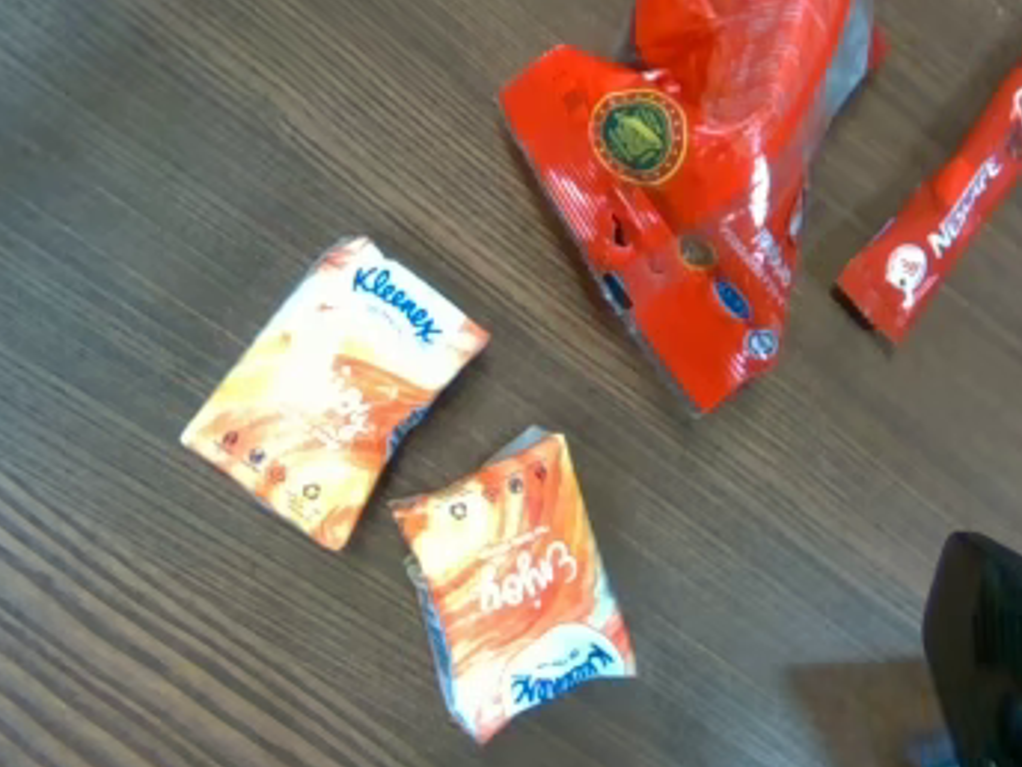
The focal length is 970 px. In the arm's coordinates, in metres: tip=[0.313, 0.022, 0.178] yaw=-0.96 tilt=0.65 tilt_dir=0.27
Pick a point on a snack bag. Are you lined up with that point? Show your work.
Snack bag: pixel (363, 346)
Spot straight below the gripper: (290, 466)
Gap right in the image ≈ 0.018 m
Gap up in the image ≈ 0.031 m
Image right, in the arm's axes = (cos(yaw), sin(yaw)) = (cos(-0.96), sin(-0.96)) = (0.574, -0.819)
Image up, in the arm's axes = (-sin(yaw), cos(yaw)) = (0.819, 0.574)
Move = gap right × image right + gap up × image up = 0.018 × (0.574, -0.819) + 0.031 × (0.819, 0.574) = (0.036, 0.003) m
Goal = tip + move = (0.313, 0.022) + (0.036, 0.003) = (0.349, 0.025) m
Length of the move = √(0.036² + 0.003²) = 0.036 m
Lined up (within 0.02 m)? 0.036 ≥ 0.02, so no
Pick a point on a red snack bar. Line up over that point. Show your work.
Red snack bar: pixel (898, 272)
Spot straight below the gripper: (290, 466)
Gap right in the image ≈ 0.203 m
Gap up in the image ≈ 0.060 m
Image right, in the arm's axes = (cos(yaw), sin(yaw)) = (cos(-0.96), sin(-0.96)) = (0.574, -0.819)
Image up, in the arm's axes = (-sin(yaw), cos(yaw)) = (0.819, 0.574)
Move = gap right × image right + gap up × image up = 0.203 × (0.574, -0.819) + 0.060 × (0.819, 0.574) = (0.166, -0.132) m
Goal = tip + move = (0.313, 0.022) + (0.166, -0.132) = (0.479, -0.110) m
Length of the move = √(0.166² + (-0.132)²) = 0.212 m
Already lined up (within 0.02 m)? 0.212 ≥ 0.02, so no
